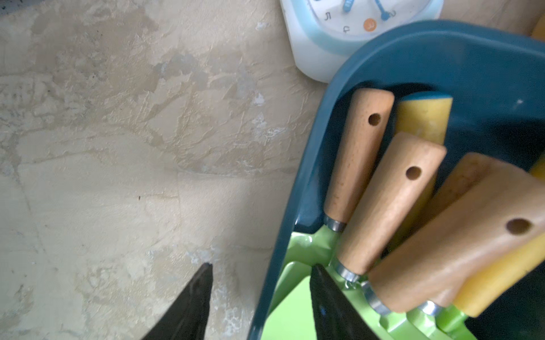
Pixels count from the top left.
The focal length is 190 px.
Question: How far is the surface at (203,72) away from the surface at (159,41)?
Options: 6.0 cm | 3.0 cm | 4.2 cm
Answer: 4.2 cm

Question: For this image, is the surface at (40,105) less than 8 cm away from the camera?
Options: Yes | No
Answer: No

Question: How far away from the viewer does the surface at (297,84) sit?
Options: 14.5 cm | 25.1 cm
Answer: 14.5 cm

Question: Depth reading at the surface at (159,41)?
Options: 7.9 cm | 14.8 cm
Answer: 14.8 cm

Question: Say the depth of the surface at (146,263).
Options: 24.4 cm | 16.1 cm
Answer: 16.1 cm

Question: How far away does the surface at (243,109) sit from the point where this was shot?
Options: 32.0 cm | 14.8 cm
Answer: 14.8 cm

